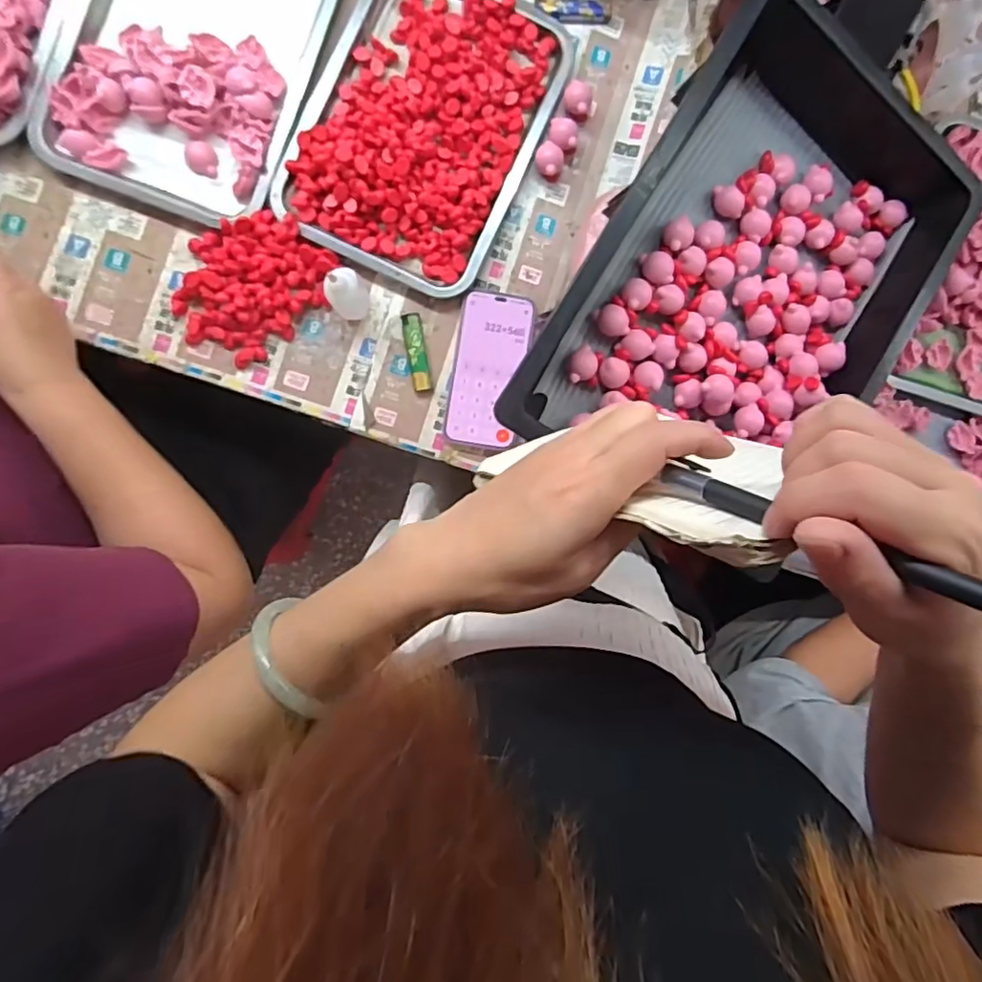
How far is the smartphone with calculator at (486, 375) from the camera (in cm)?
61.5
